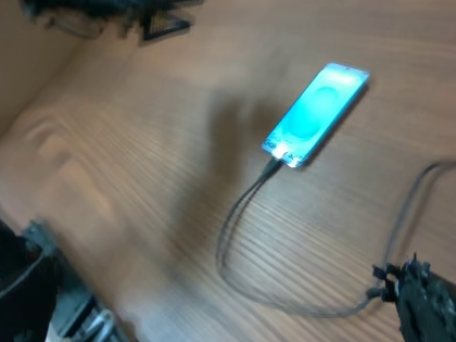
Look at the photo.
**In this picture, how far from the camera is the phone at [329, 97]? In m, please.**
Maybe 0.455 metres.

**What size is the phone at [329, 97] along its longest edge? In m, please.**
It's 0.159 metres long.

